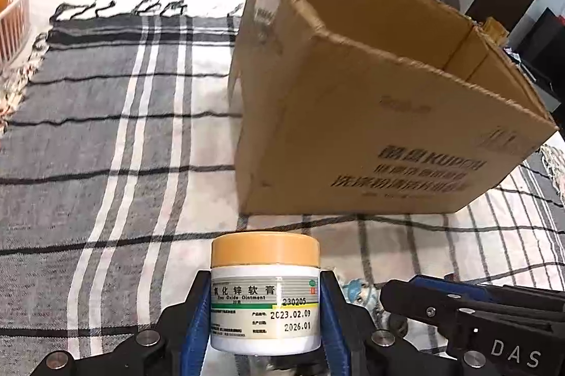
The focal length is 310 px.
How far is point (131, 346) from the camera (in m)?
0.073
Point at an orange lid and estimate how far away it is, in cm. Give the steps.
Position in the image: (238, 249)
Edge pixels: (211, 249), (319, 249)
Span in the image = 319 - 211 = 108 px
True span ~ 3.6 cm
Depth = focal length * true span / span in the image = 310 * 3.6 / 108 = 10.3 cm
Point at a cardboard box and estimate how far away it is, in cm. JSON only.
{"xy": [380, 101], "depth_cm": 13.4}
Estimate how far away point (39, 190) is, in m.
0.195
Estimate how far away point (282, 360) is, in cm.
16.1
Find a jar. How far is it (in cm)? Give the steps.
Position in the image: (263, 274)
Edge pixels: (211, 293), (319, 293)
Span in the image = 319 - 211 = 108 px
True span ~ 3.5 cm
Depth = focal length * true span / span in the image = 310 * 3.5 / 108 = 10.0 cm
